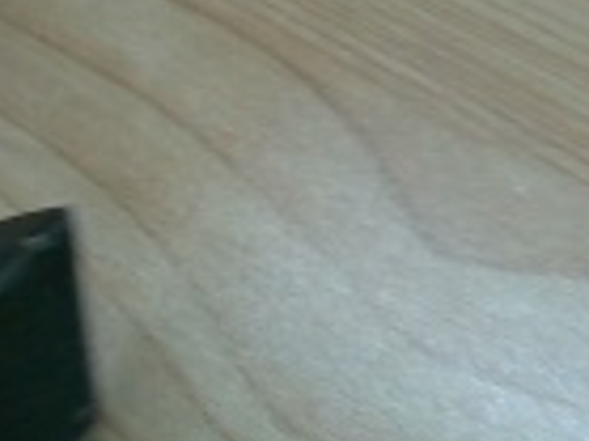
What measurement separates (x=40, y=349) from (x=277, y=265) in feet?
0.105

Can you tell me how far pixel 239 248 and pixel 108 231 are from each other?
1.6cm

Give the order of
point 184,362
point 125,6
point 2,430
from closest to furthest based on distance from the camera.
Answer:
point 2,430, point 184,362, point 125,6

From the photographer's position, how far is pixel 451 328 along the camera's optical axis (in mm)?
99

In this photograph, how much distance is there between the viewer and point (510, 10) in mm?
115

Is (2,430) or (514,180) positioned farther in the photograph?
(514,180)

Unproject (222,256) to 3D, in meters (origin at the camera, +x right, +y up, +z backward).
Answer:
(-0.008, -0.004, -0.107)

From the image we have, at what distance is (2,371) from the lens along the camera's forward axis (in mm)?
76

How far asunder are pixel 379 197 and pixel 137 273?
0.028 metres

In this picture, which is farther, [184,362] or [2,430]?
[184,362]

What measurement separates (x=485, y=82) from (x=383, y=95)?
0.013 m

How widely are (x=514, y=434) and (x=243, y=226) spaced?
0.038 metres

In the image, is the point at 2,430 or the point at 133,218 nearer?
the point at 2,430

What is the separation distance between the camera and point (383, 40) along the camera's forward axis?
0.381ft

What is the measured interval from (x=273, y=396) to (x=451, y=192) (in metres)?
0.030

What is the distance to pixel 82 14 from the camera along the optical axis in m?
0.125

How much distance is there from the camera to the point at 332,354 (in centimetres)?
10.1

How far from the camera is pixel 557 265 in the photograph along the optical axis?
10.0cm

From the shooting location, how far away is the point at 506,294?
0.100m

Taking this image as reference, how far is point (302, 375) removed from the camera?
100 millimetres

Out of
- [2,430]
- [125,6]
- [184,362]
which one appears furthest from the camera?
[125,6]

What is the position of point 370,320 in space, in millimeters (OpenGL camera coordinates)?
(9, -11, -101)

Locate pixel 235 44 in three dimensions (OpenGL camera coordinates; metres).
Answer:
(-0.007, 0.022, -0.119)
